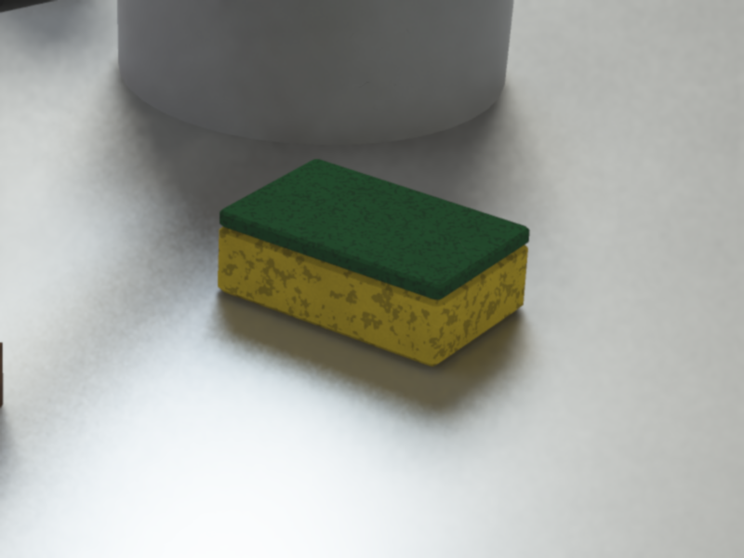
Estimate the extra distance from the camera to the point at x=107, y=278 compared with the point at x=15, y=550. 163 millimetres
Estimate the extra distance from the camera to the point at x=87, y=133 compared with the sponge at x=373, y=260. 162 millimetres
does the camera sit more than 650 millimetres from the point at x=245, y=80 yep
